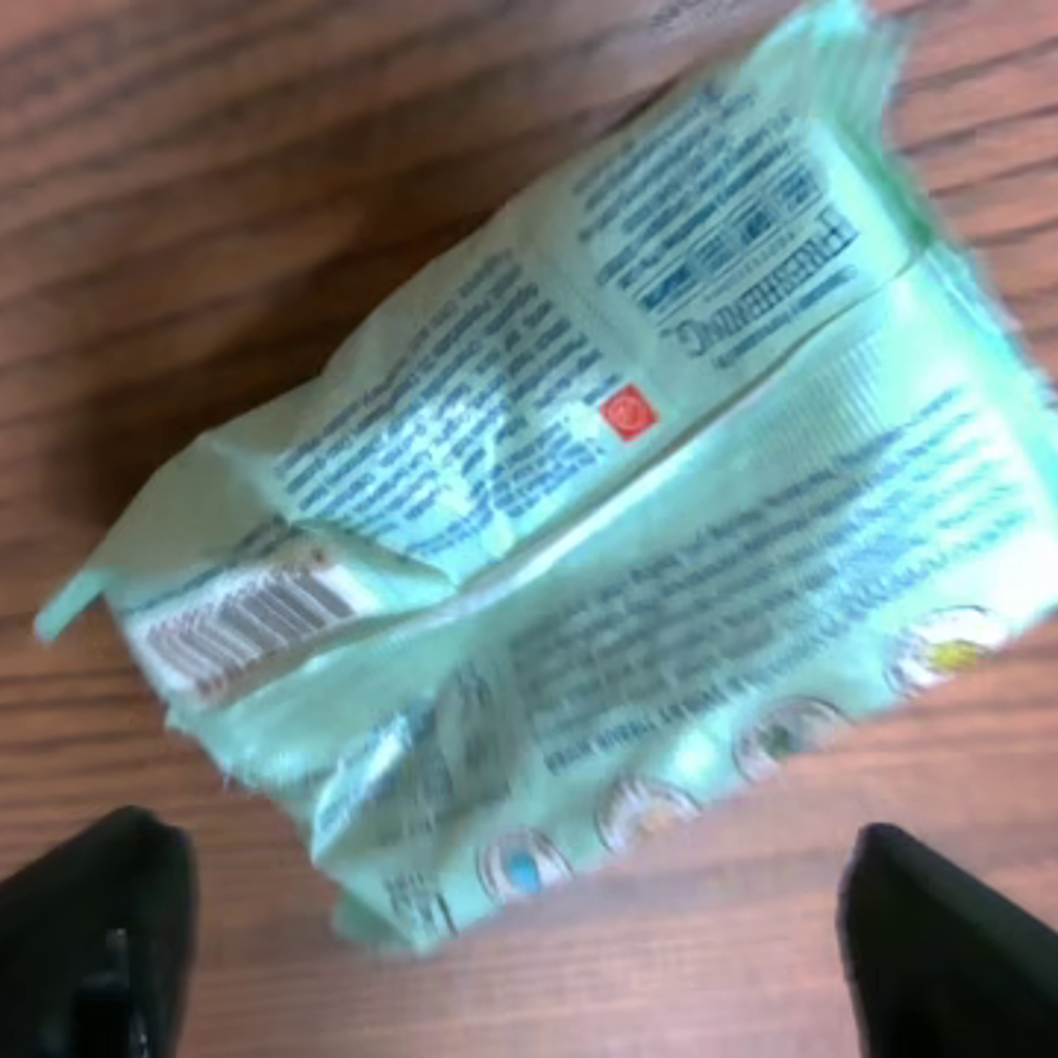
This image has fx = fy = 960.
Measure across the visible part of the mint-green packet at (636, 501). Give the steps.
True size ≈ 11.1 cm
Edge pixels: (231, 772), (976, 274)
Size in the image = √((976 − 231)² + (772 − 274)²) = 896 px
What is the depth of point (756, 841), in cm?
16.5
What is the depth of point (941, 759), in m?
0.16
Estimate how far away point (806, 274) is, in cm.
9.4
